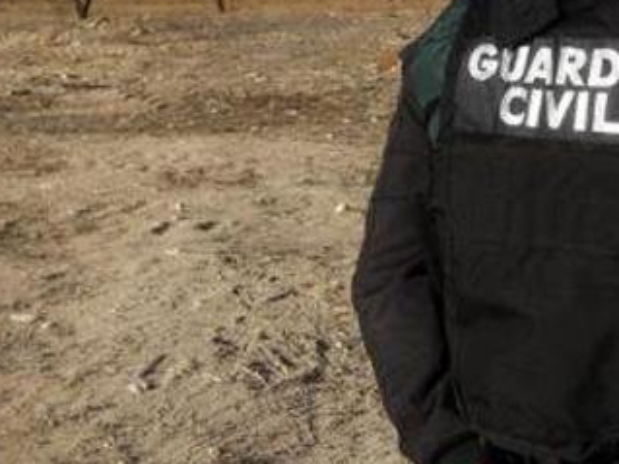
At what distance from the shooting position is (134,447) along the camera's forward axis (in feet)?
14.9

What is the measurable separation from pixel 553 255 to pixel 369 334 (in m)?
0.39

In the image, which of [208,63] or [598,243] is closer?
[598,243]

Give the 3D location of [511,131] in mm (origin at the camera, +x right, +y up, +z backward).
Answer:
(260, 130, -1797)

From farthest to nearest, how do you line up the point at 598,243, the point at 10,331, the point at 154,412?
the point at 10,331 → the point at 154,412 → the point at 598,243

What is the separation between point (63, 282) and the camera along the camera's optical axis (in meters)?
6.28

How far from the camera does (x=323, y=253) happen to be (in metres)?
6.71

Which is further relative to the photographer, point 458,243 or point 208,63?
point 208,63

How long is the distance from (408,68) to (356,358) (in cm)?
350

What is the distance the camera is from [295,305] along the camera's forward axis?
5.84 meters

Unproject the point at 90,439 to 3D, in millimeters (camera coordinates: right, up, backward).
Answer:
(-699, -661, -4566)

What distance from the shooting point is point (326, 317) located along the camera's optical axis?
574 centimetres

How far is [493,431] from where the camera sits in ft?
6.17

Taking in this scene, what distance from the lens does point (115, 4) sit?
173ft

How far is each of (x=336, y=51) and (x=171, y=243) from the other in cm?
1085

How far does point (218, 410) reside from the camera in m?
4.82

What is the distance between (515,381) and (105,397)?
325 cm

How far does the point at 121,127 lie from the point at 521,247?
31.8 feet

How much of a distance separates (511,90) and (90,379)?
3.48m

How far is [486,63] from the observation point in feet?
6.04

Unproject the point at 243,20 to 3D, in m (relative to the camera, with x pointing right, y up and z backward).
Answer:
(-1.13, 3.61, -23.83)

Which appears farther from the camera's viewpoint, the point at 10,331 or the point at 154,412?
the point at 10,331

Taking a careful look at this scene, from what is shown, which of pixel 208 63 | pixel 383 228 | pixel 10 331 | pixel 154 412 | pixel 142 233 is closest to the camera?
pixel 383 228
